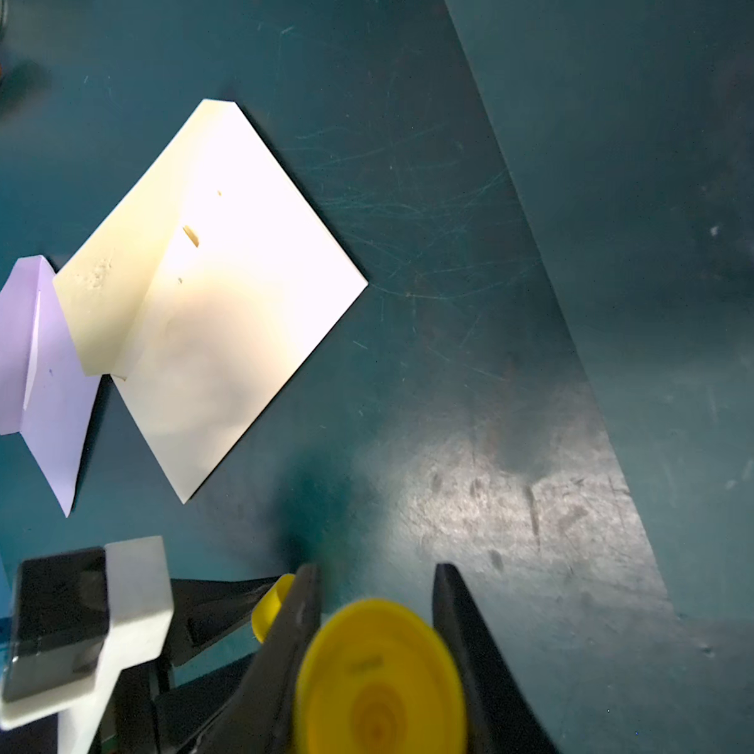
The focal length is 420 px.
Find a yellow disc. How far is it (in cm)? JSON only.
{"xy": [349, 705], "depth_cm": 6.9}
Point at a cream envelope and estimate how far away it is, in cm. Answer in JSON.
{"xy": [210, 281], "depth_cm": 24.6}
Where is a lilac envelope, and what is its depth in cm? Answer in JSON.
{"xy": [18, 370], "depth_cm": 40.9}
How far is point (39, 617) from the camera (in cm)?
13.1
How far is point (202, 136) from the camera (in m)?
0.220
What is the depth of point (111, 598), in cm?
14.1
